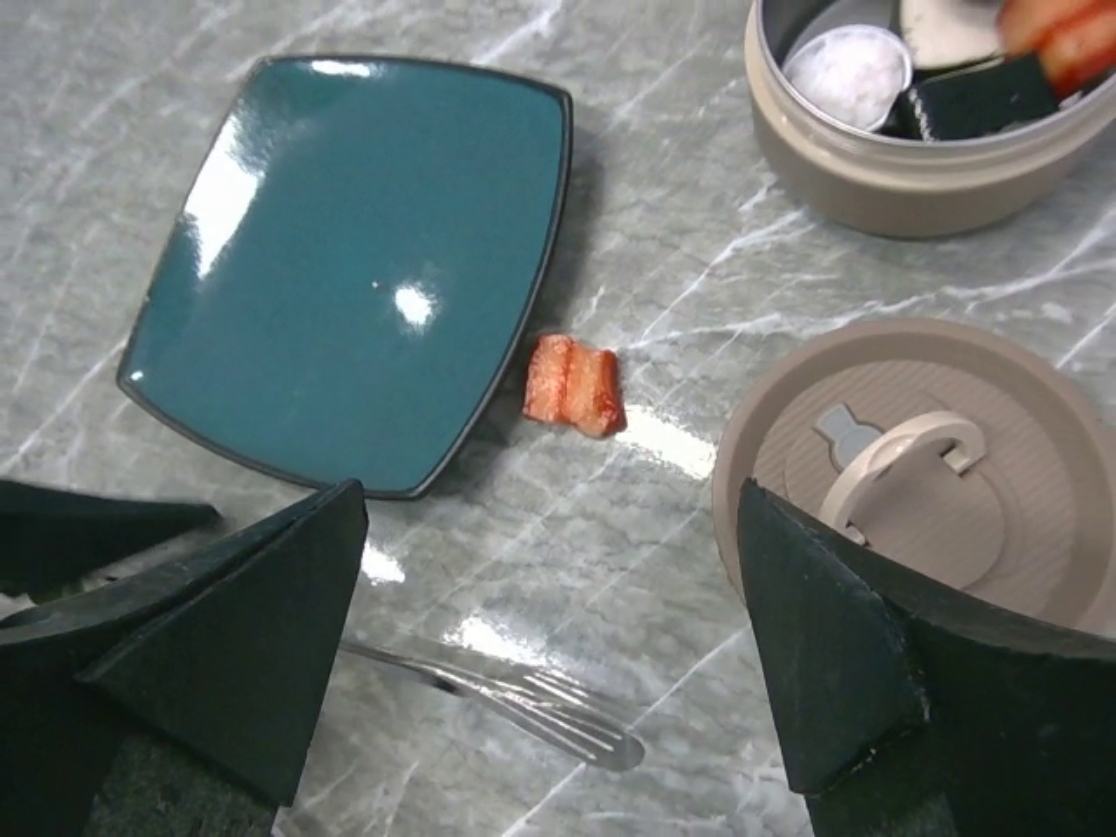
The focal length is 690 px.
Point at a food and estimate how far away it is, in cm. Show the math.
Position in the image: (571, 375)
Opposite edges: (529, 371), (619, 397)
Size in the image = √((619 − 529)² + (397 − 371)²) = 94 px
Real size ≈ 3.5 cm
Depth = focal length × real size ÷ size in the image = 690 × 3.5 ÷ 94 = 25.7 cm
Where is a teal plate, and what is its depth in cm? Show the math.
Position in the image: (351, 271)
Opposite edges: (273, 474), (430, 61)
Size in the image = √((430 − 273)² + (474 − 61)²) = 442 px
Real size ≈ 18.5 cm
Depth = focal length × real size ÷ size in the image = 690 × 18.5 ÷ 442 = 28.9 cm
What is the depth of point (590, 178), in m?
0.28
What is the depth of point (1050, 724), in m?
0.05
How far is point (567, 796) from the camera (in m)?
0.23
